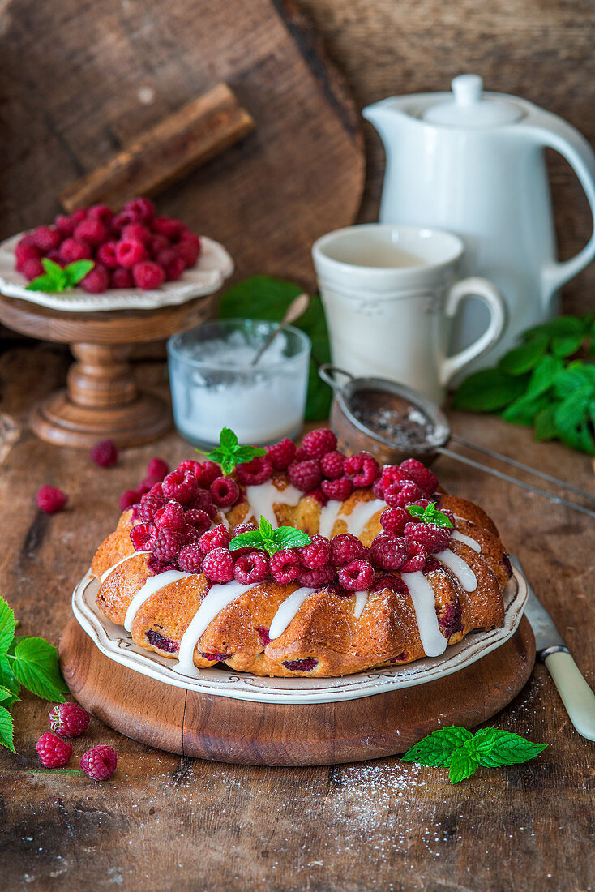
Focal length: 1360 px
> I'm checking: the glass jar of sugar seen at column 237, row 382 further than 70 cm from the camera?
yes
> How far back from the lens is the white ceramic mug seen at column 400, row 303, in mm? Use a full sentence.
The white ceramic mug seen at column 400, row 303 has a depth from the camera of 1009 mm.
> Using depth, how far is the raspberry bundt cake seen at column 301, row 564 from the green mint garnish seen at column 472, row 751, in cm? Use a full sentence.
The raspberry bundt cake seen at column 301, row 564 and the green mint garnish seen at column 472, row 751 sit about 12.8 cm from each other.
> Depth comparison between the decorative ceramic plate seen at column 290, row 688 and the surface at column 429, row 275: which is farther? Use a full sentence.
Of the decorative ceramic plate seen at column 290, row 688 and the surface at column 429, row 275, the more remote from the camera is the surface at column 429, row 275.
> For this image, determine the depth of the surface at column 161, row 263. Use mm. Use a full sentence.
From the viewpoint of this photo, the surface at column 161, row 263 is 991 mm away.
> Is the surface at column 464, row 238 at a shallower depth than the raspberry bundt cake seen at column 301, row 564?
no
